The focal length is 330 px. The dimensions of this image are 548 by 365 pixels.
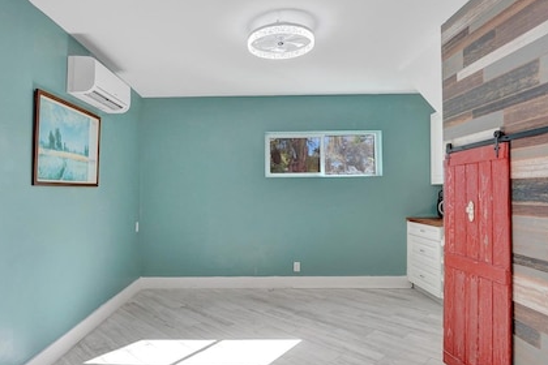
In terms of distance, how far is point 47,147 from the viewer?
91.4 inches

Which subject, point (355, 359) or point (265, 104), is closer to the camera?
point (355, 359)

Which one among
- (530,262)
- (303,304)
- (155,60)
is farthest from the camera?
(303,304)

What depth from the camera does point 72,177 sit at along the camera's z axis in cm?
267

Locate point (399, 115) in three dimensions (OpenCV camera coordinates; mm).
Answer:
(1655, -899, 4686)

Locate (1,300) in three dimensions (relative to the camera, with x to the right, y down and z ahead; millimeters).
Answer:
(-1670, 723, 1865)

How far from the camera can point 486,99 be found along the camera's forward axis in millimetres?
2292

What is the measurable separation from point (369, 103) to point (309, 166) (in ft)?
3.84

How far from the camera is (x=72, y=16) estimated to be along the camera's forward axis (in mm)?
2338

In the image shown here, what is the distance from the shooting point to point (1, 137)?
1.90 metres

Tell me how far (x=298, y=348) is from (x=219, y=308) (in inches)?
47.5

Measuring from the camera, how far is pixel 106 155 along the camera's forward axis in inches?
134

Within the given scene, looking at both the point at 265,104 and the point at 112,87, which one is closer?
the point at 112,87

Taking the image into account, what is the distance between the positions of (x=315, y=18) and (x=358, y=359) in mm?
2613

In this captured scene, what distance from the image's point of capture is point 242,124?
459cm

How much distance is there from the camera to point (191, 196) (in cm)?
450

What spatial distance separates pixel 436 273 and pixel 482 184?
200 cm

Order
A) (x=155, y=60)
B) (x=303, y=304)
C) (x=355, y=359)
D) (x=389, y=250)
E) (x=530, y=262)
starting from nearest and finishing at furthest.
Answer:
1. (x=530, y=262)
2. (x=355, y=359)
3. (x=155, y=60)
4. (x=303, y=304)
5. (x=389, y=250)

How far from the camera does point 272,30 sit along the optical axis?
2.42 meters

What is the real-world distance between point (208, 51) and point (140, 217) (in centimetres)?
249

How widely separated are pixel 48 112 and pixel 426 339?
3600 mm

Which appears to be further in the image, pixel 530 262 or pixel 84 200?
pixel 84 200

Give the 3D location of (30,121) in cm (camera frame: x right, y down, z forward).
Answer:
(-170, -42, 216)
